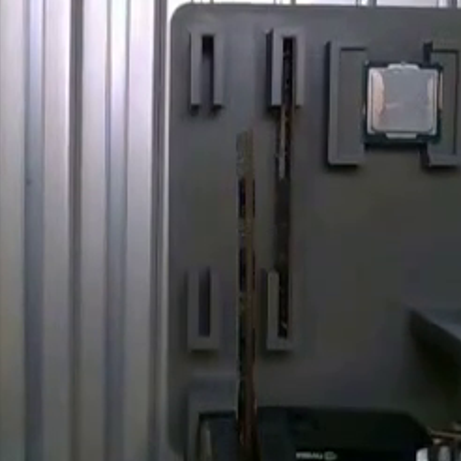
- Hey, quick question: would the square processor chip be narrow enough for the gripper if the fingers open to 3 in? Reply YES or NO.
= YES
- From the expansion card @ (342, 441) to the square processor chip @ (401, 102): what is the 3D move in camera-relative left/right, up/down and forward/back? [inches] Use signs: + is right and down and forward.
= [+1.4, -5.5, +1.8]
